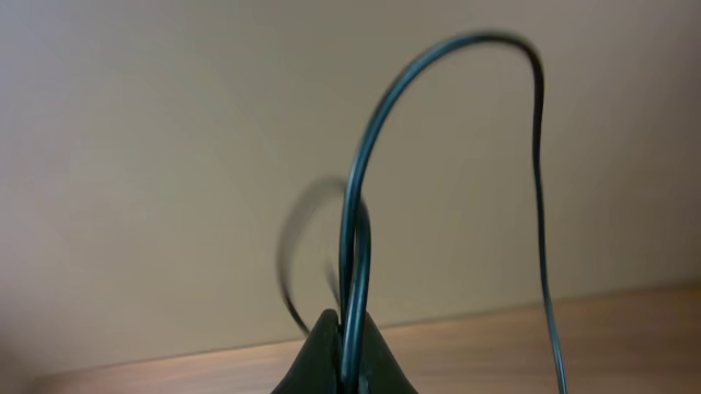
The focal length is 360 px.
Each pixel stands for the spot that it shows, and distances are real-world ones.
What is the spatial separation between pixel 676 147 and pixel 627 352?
29.7 centimetres

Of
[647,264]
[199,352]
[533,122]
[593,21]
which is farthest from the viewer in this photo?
[199,352]

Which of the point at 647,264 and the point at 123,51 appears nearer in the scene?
the point at 123,51

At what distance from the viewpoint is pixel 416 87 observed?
421mm

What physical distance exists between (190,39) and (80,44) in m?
0.141

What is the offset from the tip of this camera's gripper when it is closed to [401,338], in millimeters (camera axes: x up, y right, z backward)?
(-227, 100, -554)

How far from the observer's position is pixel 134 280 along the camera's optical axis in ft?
2.168

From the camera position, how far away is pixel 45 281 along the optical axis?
2.247 ft

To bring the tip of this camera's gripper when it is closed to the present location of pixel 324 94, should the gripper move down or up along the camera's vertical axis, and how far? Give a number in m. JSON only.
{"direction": "up", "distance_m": 0.160}

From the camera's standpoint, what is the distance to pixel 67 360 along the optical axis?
0.837m

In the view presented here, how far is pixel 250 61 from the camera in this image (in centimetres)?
42.2

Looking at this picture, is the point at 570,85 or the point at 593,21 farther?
the point at 570,85

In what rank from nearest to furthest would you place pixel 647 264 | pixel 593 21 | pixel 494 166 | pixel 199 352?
pixel 593 21 → pixel 494 166 → pixel 647 264 → pixel 199 352

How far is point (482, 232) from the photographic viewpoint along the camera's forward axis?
53.2 cm

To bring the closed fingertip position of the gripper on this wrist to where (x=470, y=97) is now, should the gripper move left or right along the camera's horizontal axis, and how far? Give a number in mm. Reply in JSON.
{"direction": "right", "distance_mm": 148}

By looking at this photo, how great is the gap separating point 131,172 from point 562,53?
0.589m

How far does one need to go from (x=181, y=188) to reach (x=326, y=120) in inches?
10.00

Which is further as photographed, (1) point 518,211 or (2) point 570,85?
(1) point 518,211

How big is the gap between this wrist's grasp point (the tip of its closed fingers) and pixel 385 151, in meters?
0.391

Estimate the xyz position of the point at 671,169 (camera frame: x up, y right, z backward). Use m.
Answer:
(0.035, 0.420, -0.454)

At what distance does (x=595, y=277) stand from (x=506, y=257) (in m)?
0.155

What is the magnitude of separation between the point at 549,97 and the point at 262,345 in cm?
67.5

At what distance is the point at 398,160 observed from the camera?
47.7 cm

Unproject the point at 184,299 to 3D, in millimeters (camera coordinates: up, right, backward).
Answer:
(-198, -311, -677)

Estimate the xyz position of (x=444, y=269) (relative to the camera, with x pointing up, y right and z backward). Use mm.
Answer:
(-120, 159, -580)

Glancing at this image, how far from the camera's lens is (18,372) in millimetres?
848

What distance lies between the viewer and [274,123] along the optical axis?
1.518ft
